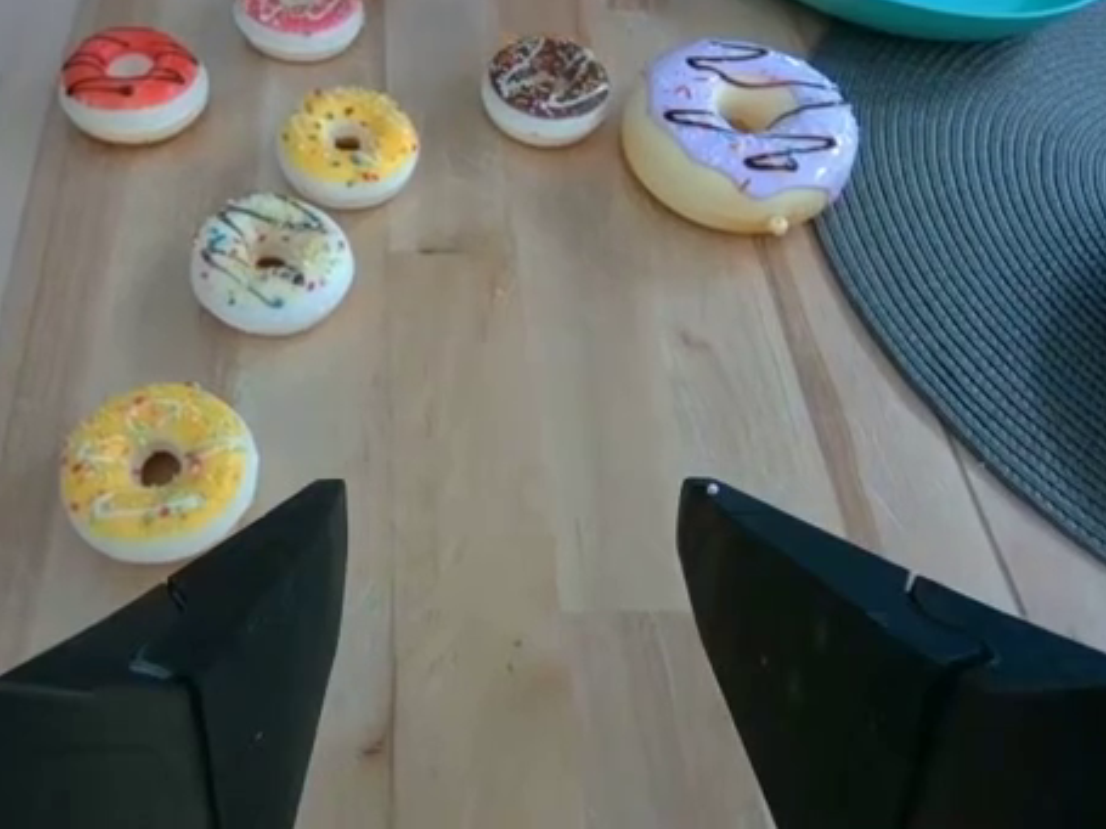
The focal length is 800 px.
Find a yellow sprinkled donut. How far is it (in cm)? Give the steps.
Position in the image: (348, 147)
Opposite edges: (278, 148), (416, 148)
Size in the image = 416 - 278 = 138 px
Actual size ≈ 4.6 cm
Depth = focal length * actual size / size in the image = 800 * 4.6 / 138 = 26.7 cm
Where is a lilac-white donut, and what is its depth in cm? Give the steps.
Position in the image: (737, 120)
Opposite edges: (630, 101), (849, 174)
Size in the image = sqrt((849 - 630)^2 + (174 - 101)^2) = 231 px
Actual size ≈ 7.9 cm
Depth = focal length * actual size / size in the image = 800 * 7.9 / 231 = 27.4 cm
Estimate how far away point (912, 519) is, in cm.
23.4
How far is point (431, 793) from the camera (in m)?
0.18
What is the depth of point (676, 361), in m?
0.26
